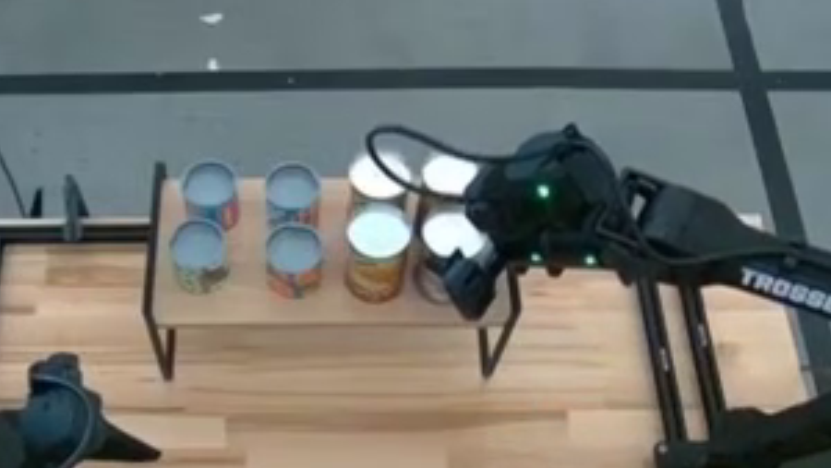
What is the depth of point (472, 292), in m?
0.825
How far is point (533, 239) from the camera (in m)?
0.810
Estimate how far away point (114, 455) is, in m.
0.716
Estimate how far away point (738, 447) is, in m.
0.892
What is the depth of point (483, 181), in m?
0.800
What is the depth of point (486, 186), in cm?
80.1
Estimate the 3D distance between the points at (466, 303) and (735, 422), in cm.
31.8
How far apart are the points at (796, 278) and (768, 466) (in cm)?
28.4
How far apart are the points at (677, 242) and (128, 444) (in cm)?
46.6
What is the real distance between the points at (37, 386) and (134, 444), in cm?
10.8
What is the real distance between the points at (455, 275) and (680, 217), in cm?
19.9
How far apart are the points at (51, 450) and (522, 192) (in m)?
0.481
